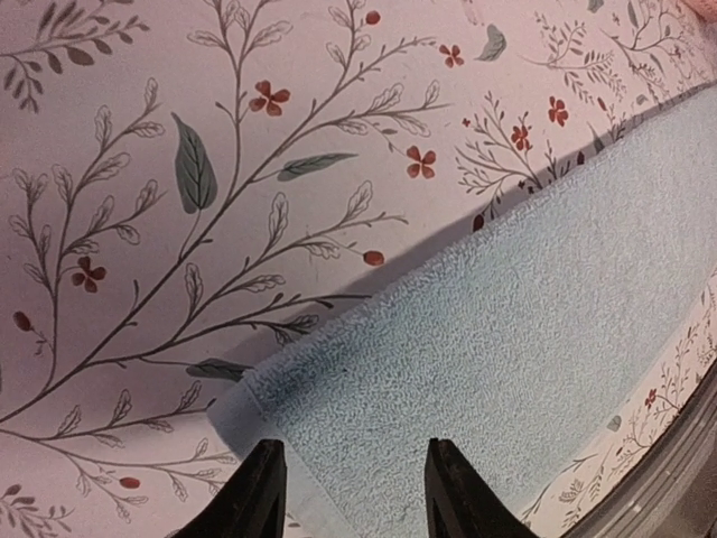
Question: If I'm looking through this camera, how far away is the spot at 385,144? Measure in cm. Digits only.
Answer: 13.9

Question: how far away is the spot at 160,169 from the spot at 146,299
Measure in cm. Digits only.
Answer: 4.3

Question: Camera distance of the spot at 530,194? Measure in cm. Digits only.
Answer: 16.4

Question: Along the camera's optical axis, how much farther is the spot at 672,116 than the spot at 417,457? Measure in cm. Digits only.
Answer: 6.6

